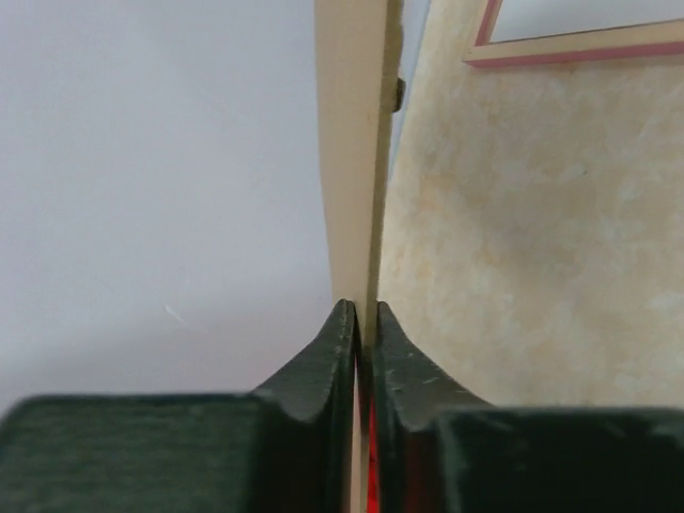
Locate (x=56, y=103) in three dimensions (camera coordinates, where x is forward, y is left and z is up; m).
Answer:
(0.496, 0.300, 0.161)

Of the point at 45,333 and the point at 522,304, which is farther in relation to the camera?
the point at 45,333

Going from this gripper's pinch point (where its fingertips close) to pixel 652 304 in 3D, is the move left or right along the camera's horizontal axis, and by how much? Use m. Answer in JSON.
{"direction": "right", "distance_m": 0.213}

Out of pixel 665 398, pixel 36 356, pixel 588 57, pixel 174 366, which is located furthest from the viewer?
pixel 174 366

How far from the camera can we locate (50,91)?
492 mm

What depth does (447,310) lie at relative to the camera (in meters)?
0.504

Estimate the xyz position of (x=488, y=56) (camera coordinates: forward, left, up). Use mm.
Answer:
(480, -156, 212)

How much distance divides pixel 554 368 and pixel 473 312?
10.6 cm

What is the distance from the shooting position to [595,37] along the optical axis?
1.249ft

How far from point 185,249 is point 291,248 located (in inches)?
5.40

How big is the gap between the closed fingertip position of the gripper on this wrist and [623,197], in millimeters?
295

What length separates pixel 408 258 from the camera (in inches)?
23.02

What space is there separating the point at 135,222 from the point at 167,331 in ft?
0.463

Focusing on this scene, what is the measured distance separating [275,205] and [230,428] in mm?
595

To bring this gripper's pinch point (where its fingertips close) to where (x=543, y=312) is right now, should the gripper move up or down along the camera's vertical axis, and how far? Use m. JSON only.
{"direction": "down", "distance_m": 0.030}

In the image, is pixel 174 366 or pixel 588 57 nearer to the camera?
pixel 588 57

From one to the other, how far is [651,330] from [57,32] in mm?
608

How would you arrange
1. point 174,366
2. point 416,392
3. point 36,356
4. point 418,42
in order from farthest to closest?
point 418,42 → point 174,366 → point 36,356 → point 416,392

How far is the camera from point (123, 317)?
56.4cm

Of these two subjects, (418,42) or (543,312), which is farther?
(418,42)

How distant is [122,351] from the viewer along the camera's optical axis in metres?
0.571

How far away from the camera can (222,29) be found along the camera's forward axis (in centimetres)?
55.1

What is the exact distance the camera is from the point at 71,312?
54.0 centimetres

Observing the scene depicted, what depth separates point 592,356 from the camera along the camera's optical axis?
349 mm

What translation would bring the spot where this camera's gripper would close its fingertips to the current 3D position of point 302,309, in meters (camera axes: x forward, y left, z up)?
(0.513, 0.063, -0.056)

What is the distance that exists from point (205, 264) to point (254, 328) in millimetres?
112

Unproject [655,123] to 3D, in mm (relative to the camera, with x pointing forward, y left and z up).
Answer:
(331, -235, 100)
